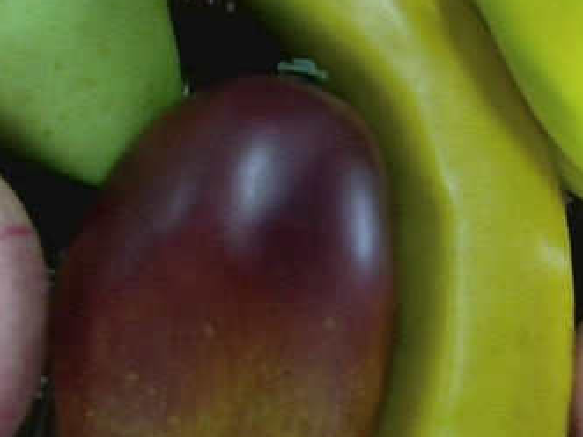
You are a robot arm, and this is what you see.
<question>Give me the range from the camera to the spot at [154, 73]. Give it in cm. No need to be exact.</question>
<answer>16</answer>
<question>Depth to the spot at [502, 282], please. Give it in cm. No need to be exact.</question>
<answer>15</answer>
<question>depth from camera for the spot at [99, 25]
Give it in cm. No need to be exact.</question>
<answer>15</answer>
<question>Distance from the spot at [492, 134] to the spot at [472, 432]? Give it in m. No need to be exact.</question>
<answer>0.06</answer>
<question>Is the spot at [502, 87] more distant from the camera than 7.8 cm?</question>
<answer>yes</answer>
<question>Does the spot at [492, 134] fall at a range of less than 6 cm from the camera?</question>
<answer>no</answer>
